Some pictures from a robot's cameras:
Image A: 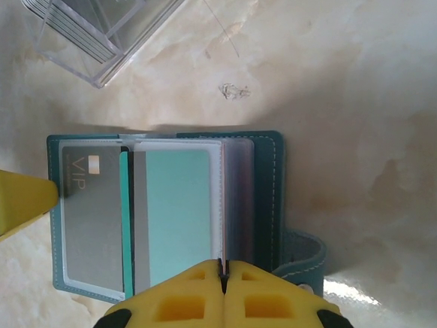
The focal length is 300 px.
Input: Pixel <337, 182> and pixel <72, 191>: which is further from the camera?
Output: Pixel <72, 191>.
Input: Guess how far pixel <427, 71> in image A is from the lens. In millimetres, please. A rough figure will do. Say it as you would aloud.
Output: Ninety-seven millimetres.
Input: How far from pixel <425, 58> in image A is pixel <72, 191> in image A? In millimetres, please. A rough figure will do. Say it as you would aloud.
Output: One hundred ninety millimetres.
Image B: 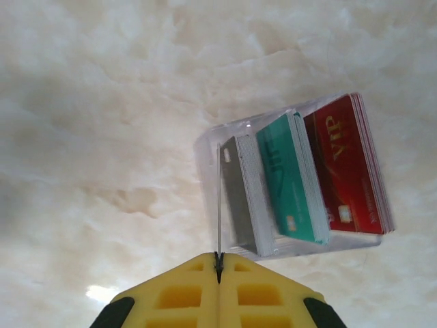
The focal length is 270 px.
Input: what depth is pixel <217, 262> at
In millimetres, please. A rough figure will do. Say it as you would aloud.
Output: Eighty-one millimetres.
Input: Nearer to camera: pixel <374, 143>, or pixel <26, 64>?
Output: Pixel <374, 143>.
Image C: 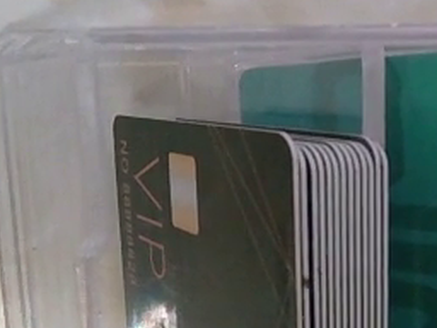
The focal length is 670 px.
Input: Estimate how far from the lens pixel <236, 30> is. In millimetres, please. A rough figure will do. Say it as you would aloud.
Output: One hundred twenty-six millimetres.
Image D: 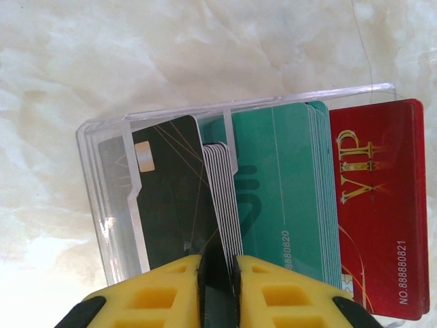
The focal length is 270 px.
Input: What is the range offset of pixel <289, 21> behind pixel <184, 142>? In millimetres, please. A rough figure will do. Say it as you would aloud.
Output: Seventy millimetres.
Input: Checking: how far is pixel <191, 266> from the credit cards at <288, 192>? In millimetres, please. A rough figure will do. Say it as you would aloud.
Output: Forty-two millimetres.
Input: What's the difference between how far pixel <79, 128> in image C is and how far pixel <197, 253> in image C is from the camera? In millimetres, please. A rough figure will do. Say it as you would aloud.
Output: Thirty-three millimetres.
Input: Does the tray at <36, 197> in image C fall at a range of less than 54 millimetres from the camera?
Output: No.
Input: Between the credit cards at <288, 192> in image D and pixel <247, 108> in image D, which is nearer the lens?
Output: The credit cards at <288, 192> in image D.
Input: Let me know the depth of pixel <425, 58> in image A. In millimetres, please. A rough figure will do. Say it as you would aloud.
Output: Ninety-seven millimetres.
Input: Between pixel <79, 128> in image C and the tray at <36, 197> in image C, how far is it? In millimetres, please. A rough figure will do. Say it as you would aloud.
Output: Fourteen millimetres.
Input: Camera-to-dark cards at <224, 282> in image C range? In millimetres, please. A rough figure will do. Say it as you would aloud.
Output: Eighty-seven millimetres.
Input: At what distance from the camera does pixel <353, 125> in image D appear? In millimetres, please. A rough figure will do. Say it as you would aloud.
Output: One hundred seven millimetres.
